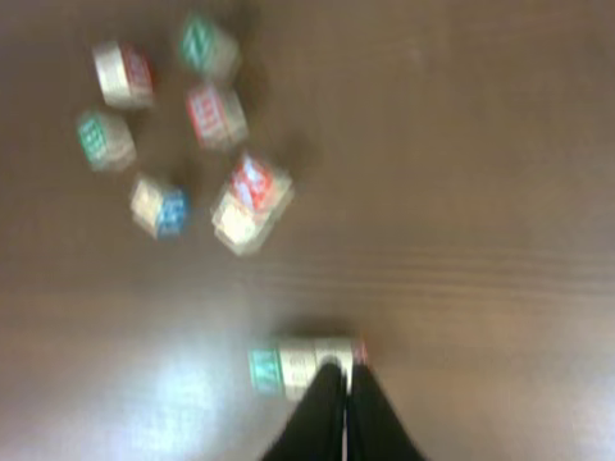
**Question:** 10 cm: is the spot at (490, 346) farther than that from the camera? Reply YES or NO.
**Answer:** YES

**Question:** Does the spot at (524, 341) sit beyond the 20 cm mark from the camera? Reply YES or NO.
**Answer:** YES

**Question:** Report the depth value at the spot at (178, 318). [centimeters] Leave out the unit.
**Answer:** 40.2

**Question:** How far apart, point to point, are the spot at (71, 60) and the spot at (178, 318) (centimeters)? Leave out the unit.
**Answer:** 27.6

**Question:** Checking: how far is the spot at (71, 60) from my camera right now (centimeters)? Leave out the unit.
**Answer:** 42.8

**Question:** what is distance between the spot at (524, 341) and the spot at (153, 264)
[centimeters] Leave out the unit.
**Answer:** 32.7

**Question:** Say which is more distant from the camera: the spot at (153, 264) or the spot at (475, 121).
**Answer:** spot at (153, 264)

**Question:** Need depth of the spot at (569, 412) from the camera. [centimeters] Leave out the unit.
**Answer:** 26.2

